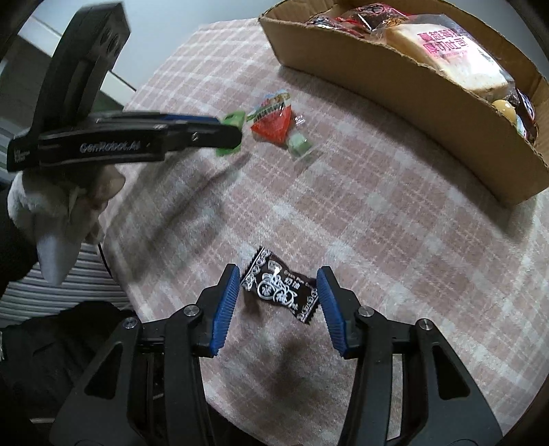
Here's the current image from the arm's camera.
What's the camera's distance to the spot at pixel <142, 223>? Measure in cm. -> 19.5 cm
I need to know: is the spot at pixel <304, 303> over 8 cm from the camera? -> Yes
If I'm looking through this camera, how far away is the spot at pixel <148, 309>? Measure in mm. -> 167 mm
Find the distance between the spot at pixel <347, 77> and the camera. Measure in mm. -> 131 mm
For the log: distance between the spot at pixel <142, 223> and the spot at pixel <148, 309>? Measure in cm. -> 9.1 cm
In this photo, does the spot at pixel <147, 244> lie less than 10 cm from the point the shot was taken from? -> No
